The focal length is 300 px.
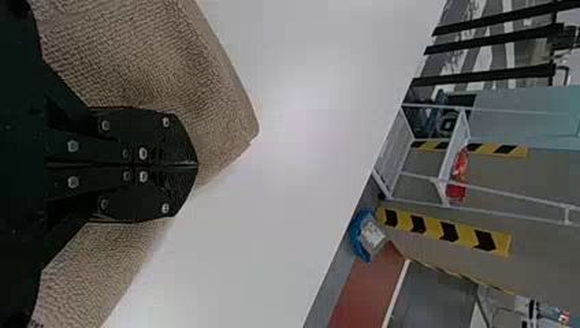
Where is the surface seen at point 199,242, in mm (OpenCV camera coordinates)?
(-73, 62, 228)

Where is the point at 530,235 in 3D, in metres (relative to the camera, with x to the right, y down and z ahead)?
(1.266, 0.393, 1.581)

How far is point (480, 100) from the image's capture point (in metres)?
2.254

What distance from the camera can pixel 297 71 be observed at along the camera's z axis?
28.7 cm

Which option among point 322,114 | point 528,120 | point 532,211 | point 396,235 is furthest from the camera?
point 396,235

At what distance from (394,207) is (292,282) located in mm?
1920

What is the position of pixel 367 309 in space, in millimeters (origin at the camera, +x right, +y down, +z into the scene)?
(553, 1117, 2243)

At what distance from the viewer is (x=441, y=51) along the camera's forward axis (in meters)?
1.948

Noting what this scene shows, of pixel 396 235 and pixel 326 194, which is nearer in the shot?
pixel 326 194

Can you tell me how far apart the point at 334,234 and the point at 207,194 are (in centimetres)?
18.2

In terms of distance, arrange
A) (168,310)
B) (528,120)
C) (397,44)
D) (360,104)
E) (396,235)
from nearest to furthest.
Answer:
(168,310) → (360,104) → (397,44) → (528,120) → (396,235)

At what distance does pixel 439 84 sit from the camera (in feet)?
6.278

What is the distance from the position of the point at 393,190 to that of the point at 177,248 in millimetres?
2100

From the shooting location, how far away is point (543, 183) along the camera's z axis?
1.684 m

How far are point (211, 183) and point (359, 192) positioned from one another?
0.217m

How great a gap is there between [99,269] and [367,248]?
1876mm

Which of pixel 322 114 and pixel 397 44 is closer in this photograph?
pixel 322 114

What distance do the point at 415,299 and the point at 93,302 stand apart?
3.338 meters

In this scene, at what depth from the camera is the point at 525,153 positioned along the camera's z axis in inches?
71.58

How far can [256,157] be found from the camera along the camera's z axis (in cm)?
26.1

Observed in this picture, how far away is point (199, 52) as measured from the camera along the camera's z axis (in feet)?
0.637

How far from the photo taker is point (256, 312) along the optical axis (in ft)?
0.912

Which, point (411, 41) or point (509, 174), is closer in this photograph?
point (411, 41)
